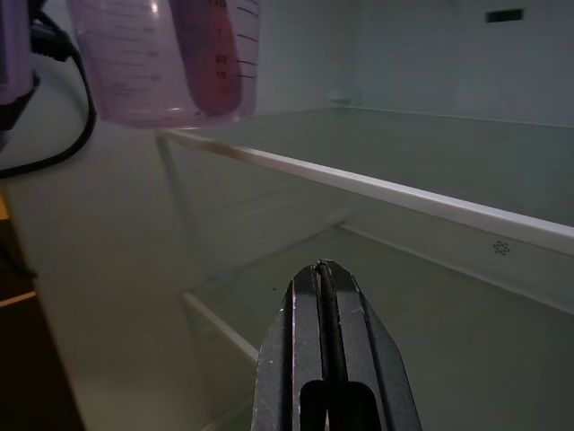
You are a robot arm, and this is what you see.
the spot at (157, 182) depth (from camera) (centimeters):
37.0
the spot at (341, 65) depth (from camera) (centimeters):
50.2
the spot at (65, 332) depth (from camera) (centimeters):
35.5
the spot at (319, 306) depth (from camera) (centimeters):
8.5
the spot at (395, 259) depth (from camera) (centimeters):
48.3
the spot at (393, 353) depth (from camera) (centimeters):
7.3
